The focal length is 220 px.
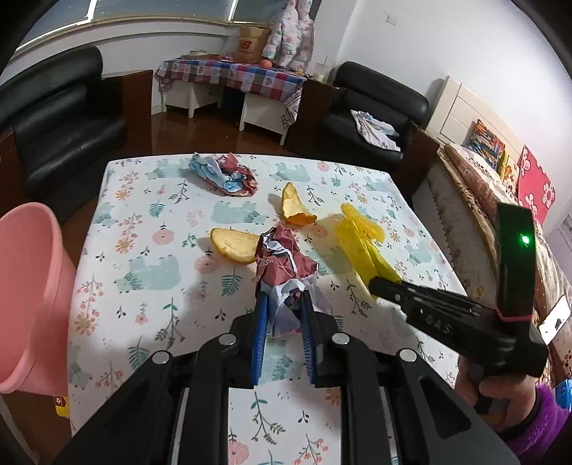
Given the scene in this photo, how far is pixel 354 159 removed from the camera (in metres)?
1.24

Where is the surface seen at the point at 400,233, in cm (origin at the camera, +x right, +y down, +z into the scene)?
(18.3, -1.5, 31.6)

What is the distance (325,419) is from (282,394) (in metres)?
0.04

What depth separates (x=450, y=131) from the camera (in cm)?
126.7

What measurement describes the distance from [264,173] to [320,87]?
3.737 feet

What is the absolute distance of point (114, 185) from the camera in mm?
217

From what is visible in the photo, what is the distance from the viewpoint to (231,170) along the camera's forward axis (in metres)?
0.26

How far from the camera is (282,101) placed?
1.25 m

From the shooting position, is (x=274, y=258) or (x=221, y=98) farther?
(x=221, y=98)

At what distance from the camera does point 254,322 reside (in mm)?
93

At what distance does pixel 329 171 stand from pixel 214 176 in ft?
0.66

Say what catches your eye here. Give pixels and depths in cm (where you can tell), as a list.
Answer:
- purple sleeve (536,411)
- floral tablecloth (150,258): 18.5 cm
- checked side table (232,75): 119.0 cm
- pink bin (32,286)

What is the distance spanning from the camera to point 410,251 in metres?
0.29

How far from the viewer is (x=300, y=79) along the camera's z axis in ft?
3.63

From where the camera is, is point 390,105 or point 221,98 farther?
point 221,98

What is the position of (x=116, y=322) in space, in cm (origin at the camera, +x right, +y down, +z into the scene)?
(-14.1, 6.7, 13.6)

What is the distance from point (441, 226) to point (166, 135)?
5.863ft

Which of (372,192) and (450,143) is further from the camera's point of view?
(450,143)
